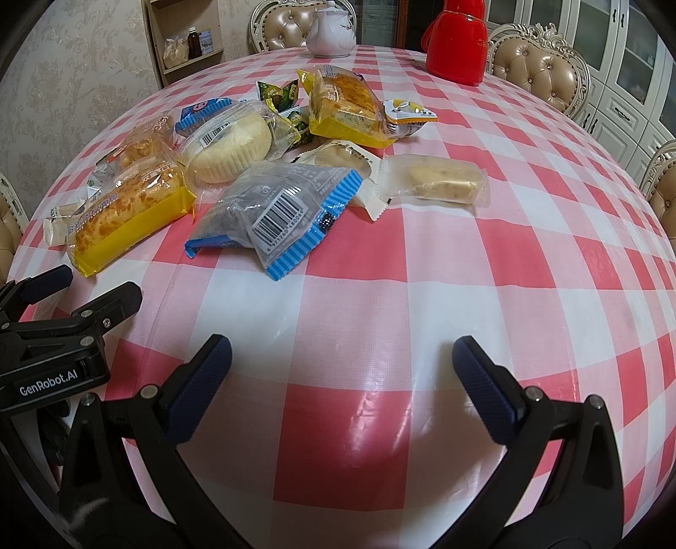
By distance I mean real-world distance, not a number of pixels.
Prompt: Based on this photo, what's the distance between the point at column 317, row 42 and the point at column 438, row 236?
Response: ~58.8 cm

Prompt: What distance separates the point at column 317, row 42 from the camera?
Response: The point at column 317, row 42 sits about 44.0 cm away.

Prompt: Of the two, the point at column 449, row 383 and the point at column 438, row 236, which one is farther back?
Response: The point at column 438, row 236 is the more distant one.

